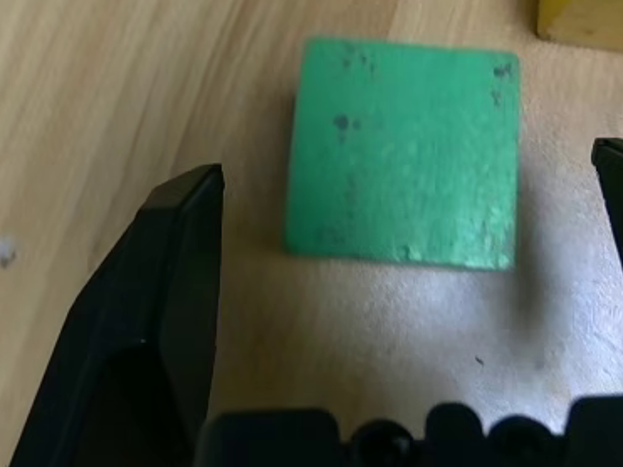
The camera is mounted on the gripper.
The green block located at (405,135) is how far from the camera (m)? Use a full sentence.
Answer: Along the camera's viewing axis, the green block located at (405,135) is 0.12 m out.
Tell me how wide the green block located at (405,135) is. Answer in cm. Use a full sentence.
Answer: In reality, the green block located at (405,135) is 4 cm wide.
